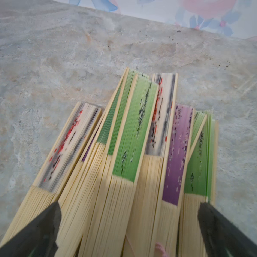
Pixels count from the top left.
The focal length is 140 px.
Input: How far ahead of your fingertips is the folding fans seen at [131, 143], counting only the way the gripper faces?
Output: Still 6 cm.
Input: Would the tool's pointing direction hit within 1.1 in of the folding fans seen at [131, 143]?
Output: yes
